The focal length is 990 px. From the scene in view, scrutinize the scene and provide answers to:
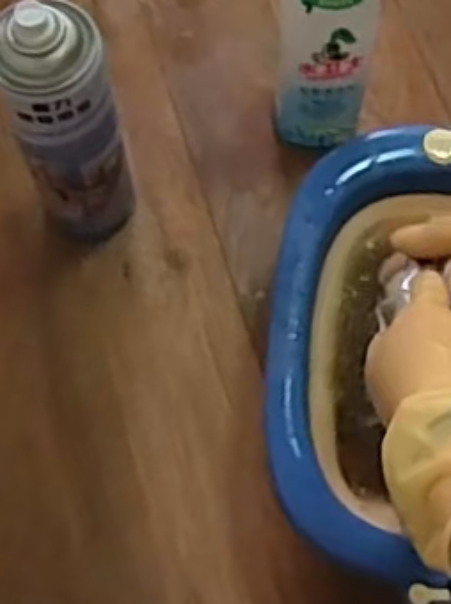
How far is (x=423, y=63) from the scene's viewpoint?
0.74 m

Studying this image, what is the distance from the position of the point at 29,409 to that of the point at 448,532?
37.6 cm

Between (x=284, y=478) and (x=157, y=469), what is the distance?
12.9cm

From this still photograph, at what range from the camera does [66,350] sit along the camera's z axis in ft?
2.17

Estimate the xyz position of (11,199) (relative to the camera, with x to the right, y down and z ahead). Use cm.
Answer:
(-15.1, -7.3, 69.9)

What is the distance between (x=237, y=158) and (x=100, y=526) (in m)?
0.27

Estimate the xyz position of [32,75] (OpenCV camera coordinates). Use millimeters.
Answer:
(-102, -120, 518)

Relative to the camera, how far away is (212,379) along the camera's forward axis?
66.3 centimetres

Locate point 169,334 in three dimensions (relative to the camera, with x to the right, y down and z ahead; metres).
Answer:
(-0.038, 0.021, 0.672)

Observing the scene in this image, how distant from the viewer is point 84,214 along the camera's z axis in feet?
2.14

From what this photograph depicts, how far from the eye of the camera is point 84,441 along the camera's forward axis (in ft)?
2.10

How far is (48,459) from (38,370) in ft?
0.19

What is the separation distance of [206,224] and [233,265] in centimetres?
3.6

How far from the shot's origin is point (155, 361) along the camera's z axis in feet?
2.18

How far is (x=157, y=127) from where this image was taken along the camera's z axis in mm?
727

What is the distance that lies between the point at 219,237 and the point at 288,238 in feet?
0.38

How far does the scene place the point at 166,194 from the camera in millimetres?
709

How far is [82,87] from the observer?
534 mm
